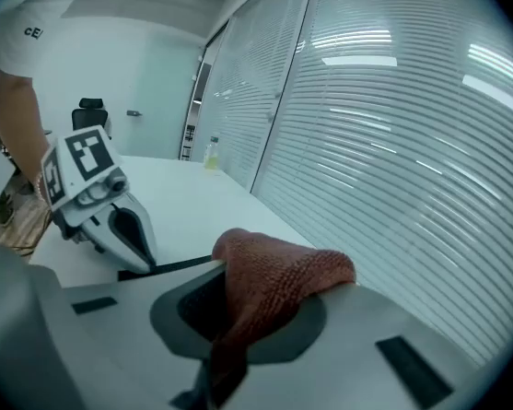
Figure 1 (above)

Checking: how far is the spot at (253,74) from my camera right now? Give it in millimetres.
574 millimetres
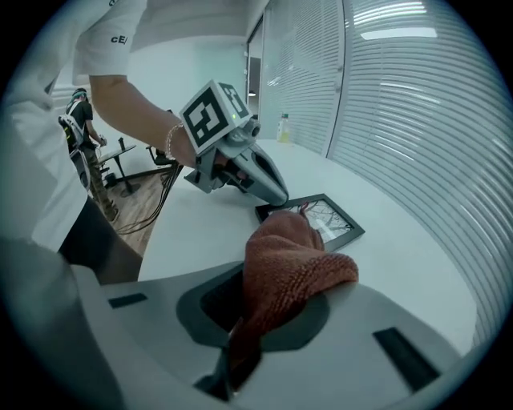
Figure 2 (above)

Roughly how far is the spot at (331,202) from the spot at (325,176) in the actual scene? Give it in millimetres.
166 millimetres
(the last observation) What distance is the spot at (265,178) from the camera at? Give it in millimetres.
170 millimetres
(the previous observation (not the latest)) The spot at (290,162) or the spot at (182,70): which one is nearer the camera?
the spot at (290,162)
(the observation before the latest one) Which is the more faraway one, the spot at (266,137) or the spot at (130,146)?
the spot at (130,146)
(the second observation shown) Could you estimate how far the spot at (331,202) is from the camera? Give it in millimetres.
222 millimetres
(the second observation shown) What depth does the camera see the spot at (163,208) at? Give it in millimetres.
203 millimetres
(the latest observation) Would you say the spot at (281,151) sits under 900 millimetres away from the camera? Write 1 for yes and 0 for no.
1
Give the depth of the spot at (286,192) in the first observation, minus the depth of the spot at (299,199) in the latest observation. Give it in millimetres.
278 millimetres
